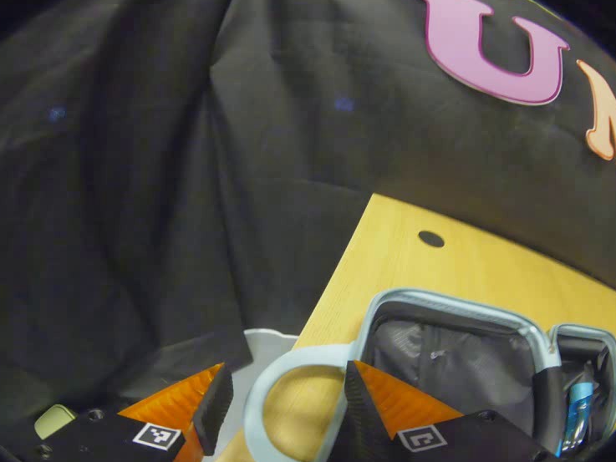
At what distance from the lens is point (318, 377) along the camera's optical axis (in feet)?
0.67

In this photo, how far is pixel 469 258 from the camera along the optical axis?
419 millimetres

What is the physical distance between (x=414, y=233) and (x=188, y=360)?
28.74 inches

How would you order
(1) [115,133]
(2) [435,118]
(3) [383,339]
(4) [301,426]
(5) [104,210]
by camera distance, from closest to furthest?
(4) [301,426], (3) [383,339], (1) [115,133], (5) [104,210], (2) [435,118]

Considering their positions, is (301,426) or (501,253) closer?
(301,426)

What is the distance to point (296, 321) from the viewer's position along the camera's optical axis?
877mm

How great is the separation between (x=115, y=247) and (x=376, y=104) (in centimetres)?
57.6

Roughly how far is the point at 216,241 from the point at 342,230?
297 mm

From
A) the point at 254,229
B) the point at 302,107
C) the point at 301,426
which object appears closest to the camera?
the point at 301,426

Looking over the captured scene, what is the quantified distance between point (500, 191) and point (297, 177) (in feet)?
1.46

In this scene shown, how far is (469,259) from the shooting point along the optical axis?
41.7 centimetres

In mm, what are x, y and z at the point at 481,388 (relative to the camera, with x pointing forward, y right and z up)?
(167, 167, -159)

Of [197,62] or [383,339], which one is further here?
[197,62]

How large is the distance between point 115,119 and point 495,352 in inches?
23.64

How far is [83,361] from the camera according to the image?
370 millimetres

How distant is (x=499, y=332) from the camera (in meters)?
0.21

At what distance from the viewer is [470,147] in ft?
1.41

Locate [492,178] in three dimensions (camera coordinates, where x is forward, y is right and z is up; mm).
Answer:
(443, 376, 132)

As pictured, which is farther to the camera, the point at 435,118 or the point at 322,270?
the point at 322,270

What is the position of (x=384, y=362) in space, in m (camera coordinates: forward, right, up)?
(0.201, 0.069, -0.128)

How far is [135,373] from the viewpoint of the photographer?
52.0cm

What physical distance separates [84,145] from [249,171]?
351mm

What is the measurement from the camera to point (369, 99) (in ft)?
1.48
